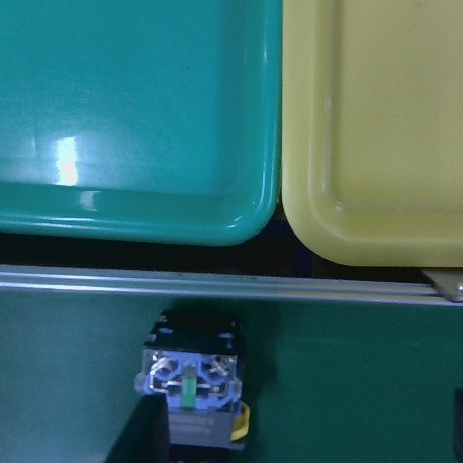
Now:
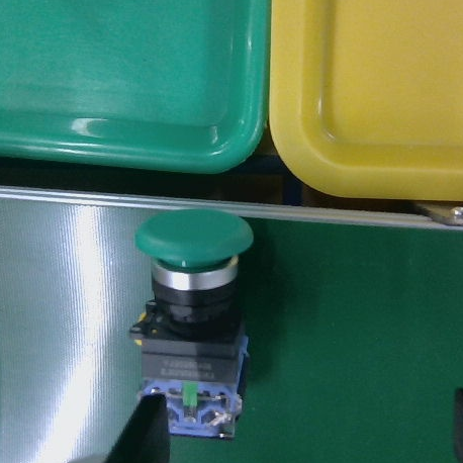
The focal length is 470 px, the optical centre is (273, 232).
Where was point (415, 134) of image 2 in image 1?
[418, 199]
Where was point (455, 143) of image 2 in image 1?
[455, 205]
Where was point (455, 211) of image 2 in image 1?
[459, 287]
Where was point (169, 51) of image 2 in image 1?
[182, 126]
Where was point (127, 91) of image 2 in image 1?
[143, 164]
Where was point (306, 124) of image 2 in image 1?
[316, 199]
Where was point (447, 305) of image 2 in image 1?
[454, 375]
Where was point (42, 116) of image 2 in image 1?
[61, 189]
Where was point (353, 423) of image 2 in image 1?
out of view
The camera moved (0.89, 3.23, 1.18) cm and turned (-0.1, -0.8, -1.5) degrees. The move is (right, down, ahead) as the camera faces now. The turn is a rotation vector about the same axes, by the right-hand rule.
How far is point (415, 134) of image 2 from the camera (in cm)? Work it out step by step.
Match in image 1: (418, 199)
Lens distortion: small
With the camera's turn undone = (418, 199) rotated by (0.1, 0.8, 1.5) degrees = (426, 202)
Disparity in y = 202 - 134 = 68 px
Pixels from centre = 202 - 232 = -30 px
Depth = (focal length · move down - pixels from centre · move ahead) / disparity = (470 · 3.23 - (-30) · 1.18) / 68 = (1518.1 - (-35.4)) / 68 = 1553.5 / 68 = 22.8 cm
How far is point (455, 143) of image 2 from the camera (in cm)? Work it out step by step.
Match in image 1: (455, 205)
Lens distortion: small
With the camera's turn undone = (455, 205) rotated by (0.1, 0.8, 1.5) degrees = (463, 209)
Disparity in y = 209 - 143 = 66 px
Pixels from centre = 209 - 232 = -23 px
Depth = (focal length · move down - pixels from centre · move ahead) / disparity = (470 · 3.23 - (-23) · 1.18) / 66 = (1518.1 - (-27.14)) / 66 = 1545.24 / 66 = 23.4 cm
